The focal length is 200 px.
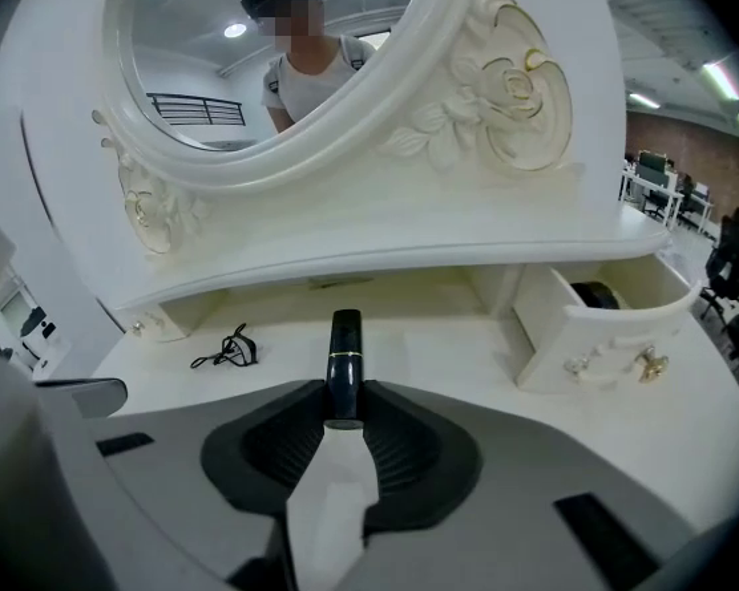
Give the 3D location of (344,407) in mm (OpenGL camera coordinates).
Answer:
(-12, -62, -103)

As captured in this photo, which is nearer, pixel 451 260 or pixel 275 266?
pixel 451 260

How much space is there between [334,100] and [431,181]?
12.2 centimetres

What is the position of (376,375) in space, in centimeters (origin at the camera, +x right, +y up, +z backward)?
(0.7, -6.4, -15.7)

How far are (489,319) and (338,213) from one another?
18.8cm

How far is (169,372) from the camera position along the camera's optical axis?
0.178 meters

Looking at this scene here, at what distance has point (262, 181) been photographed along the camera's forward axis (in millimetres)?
180

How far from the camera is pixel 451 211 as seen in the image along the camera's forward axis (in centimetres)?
14.9

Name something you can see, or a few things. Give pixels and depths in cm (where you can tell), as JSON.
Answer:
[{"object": "drawer", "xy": [593, 331]}, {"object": "black tube", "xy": [346, 347], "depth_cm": 12.3}]

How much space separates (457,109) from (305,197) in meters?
0.182

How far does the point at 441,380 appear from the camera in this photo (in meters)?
0.144

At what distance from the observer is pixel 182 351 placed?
20.4 cm

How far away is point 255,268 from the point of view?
13.8cm

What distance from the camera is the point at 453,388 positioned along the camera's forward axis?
0.450 feet

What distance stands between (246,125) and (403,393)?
590.7 centimetres

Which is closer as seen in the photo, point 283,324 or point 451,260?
point 451,260

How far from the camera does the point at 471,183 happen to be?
184 millimetres

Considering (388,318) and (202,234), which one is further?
(202,234)
